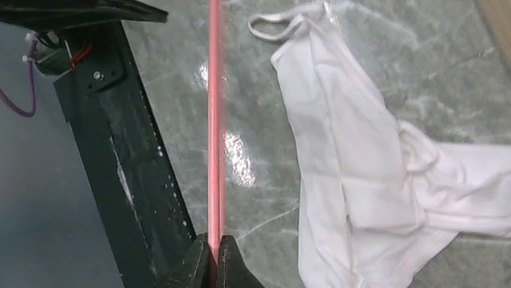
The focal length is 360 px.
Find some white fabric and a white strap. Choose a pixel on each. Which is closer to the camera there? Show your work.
White fabric: at (389, 195), depth ≈ 35.3 cm
White strap: at (292, 15), depth ≈ 39.4 cm
Comparison: 35.3 < 39.4
Answer: white fabric
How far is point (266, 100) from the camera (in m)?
0.420
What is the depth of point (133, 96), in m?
0.473
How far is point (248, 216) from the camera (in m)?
0.428
